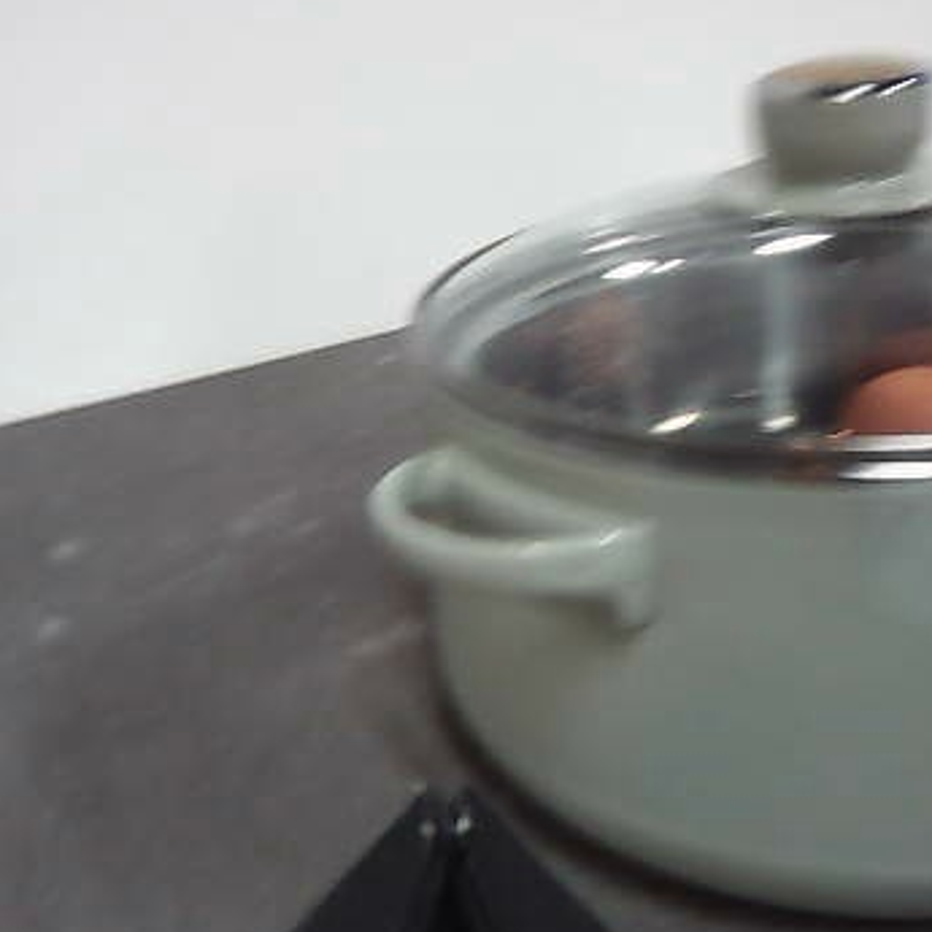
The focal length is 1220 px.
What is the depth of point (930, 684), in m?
0.254
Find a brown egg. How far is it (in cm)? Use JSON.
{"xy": [922, 398], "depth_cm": 39.2}
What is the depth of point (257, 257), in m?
0.753
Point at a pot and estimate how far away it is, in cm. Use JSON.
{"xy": [909, 668], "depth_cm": 25.3}
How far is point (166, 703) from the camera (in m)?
0.443
